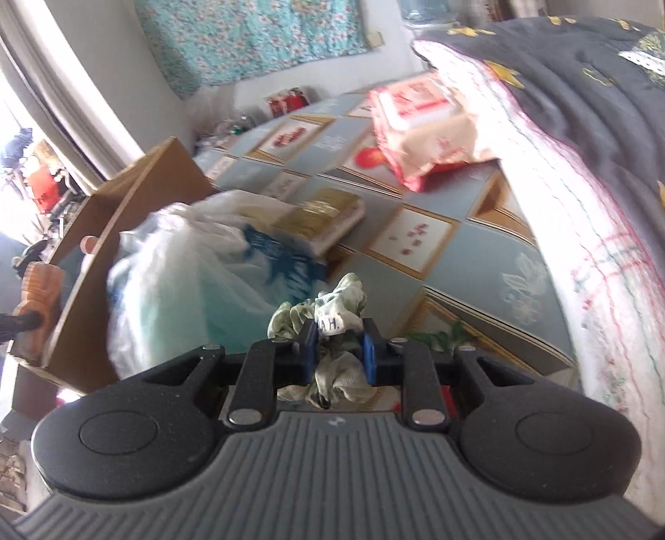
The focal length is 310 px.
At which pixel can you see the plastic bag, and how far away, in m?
(195, 283), 0.206 m

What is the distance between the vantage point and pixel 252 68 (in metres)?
1.586

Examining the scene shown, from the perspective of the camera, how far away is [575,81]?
0.858ft

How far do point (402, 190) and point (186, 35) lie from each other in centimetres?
189.9

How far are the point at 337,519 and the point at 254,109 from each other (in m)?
2.107

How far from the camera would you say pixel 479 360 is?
0.081 m

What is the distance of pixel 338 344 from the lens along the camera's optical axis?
13.2 centimetres

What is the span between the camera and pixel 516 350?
0.179 m

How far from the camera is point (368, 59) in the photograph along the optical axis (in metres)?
1.570

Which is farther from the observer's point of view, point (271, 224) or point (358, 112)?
point (358, 112)

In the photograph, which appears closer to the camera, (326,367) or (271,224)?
(326,367)

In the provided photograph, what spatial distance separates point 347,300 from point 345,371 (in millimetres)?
33

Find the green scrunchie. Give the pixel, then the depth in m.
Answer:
[336,307], 0.134 m

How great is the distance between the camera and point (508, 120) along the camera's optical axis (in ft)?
0.792

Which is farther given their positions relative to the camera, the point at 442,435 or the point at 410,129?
the point at 410,129

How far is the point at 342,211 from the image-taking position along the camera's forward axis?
0.290 metres

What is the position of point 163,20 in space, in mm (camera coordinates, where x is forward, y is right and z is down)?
(1257, -1058, -1423)

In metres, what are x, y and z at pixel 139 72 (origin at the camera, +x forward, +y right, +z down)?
(1.342, -1.186, -1.088)

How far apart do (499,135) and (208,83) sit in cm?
193.5
